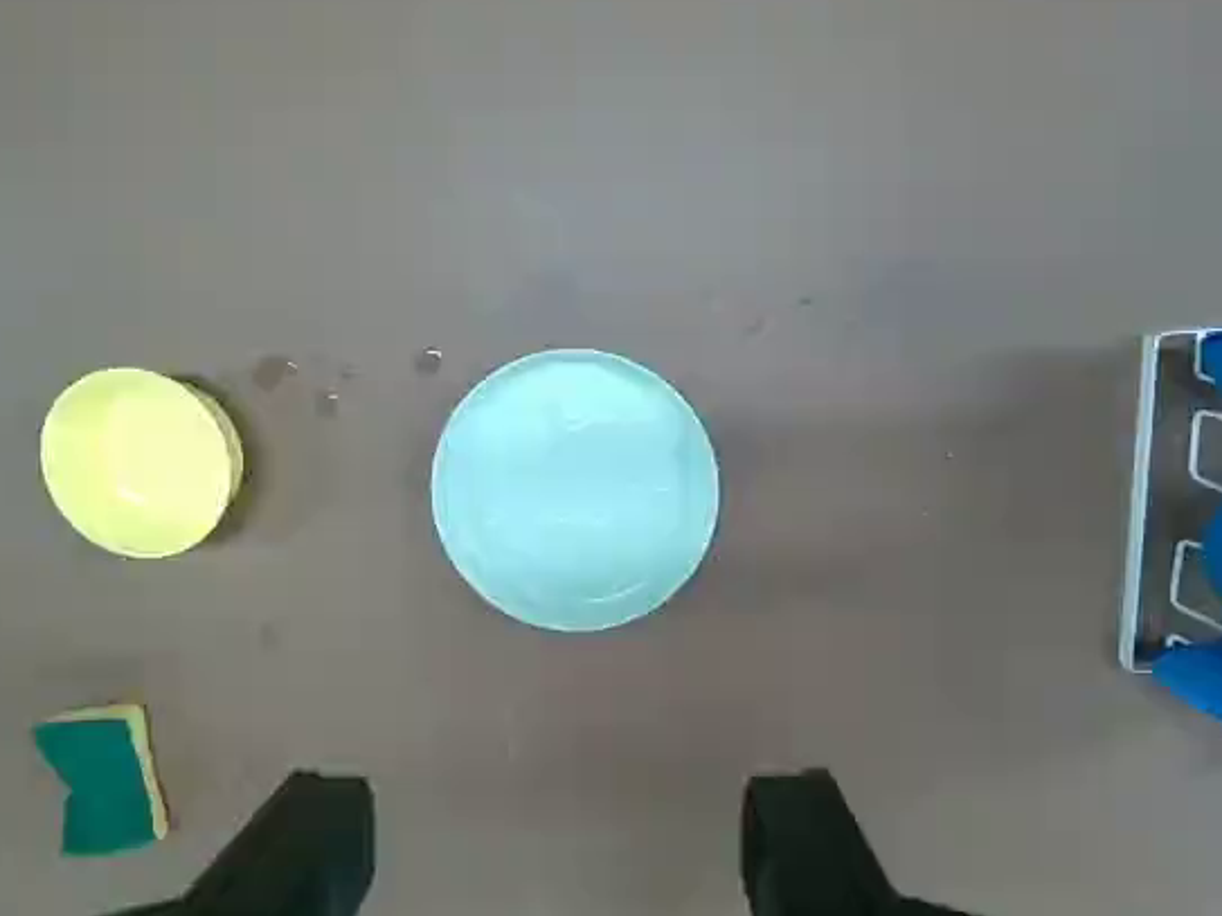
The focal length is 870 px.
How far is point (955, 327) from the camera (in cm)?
54.3
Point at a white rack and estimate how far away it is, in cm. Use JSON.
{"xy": [1153, 509], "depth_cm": 56.2}
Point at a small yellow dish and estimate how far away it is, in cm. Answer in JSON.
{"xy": [142, 464], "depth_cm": 56.7}
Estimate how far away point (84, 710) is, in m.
0.62
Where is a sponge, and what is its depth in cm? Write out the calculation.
Pixel: (106, 779)
Opposite edges: (63, 790), (155, 767)
Apparent size = √((155 - 63)² + (790 - 767)²) = 95 px
Physical size ≈ 7.0 cm
Distance from the camera = focal length × physical size / apparent size = 870 × 7.0 / 95 = 64.1 cm
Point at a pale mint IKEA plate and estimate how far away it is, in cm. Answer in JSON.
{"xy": [572, 491], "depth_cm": 57.0}
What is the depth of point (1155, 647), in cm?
58.2
